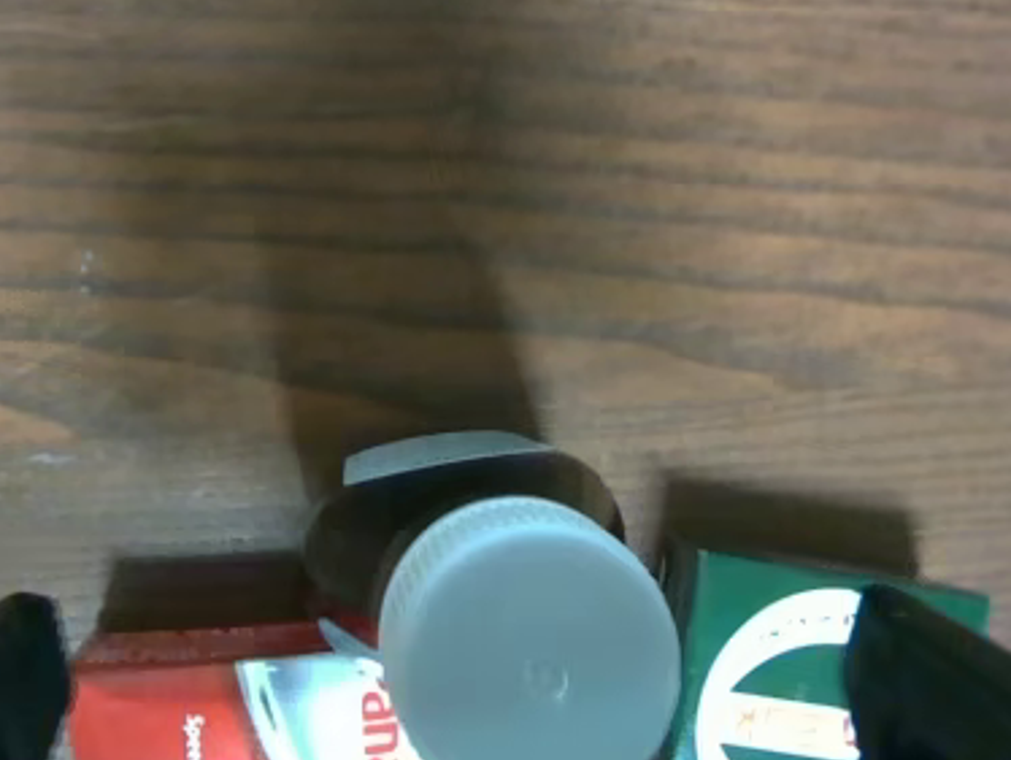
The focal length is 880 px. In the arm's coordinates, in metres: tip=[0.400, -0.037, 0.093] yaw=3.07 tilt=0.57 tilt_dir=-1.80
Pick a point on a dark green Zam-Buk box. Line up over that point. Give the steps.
Dark green Zam-Buk box: pixel (760, 755)
Going straight down, the gripper lands at: (424, 637)
Gap right in the image ≈ 0.075 m
Gap up in the image ≈ -0.044 m
Image right, in the arm's axes = (cos(yaw), sin(yaw)) = (cos(3.07), sin(3.07)) = (-0.997, 0.072)
Image up, in the arm's axes = (-sin(yaw), cos(yaw)) = (-0.072, -0.997)
Move = gap right × image right + gap up × image up = 0.075 × (-0.997, 0.072) + (-0.044) × (-0.072, -0.997) = (-0.072, 0.049) m
Target = tip + move = (0.400, -0.037) + (-0.072, 0.049) = (0.328, 0.012) m
Length of the move = √((-0.072)² + 0.049²) = 0.087 m
Lined up already (within 0.02 m)? 0.087 ≥ 0.02, so no
